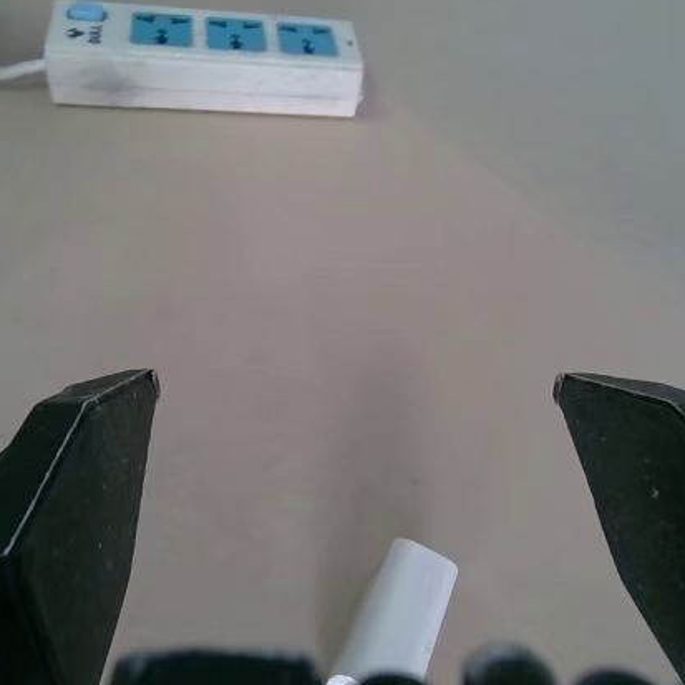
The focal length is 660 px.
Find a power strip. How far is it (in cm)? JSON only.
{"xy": [113, 53], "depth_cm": 35.6}
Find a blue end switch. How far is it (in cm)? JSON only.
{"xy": [299, 37], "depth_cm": 39.1}
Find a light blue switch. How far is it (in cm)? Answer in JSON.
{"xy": [92, 12], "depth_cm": 37.3}
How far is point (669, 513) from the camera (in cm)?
7.5
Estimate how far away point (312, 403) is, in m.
0.278
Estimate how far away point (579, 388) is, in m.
0.096
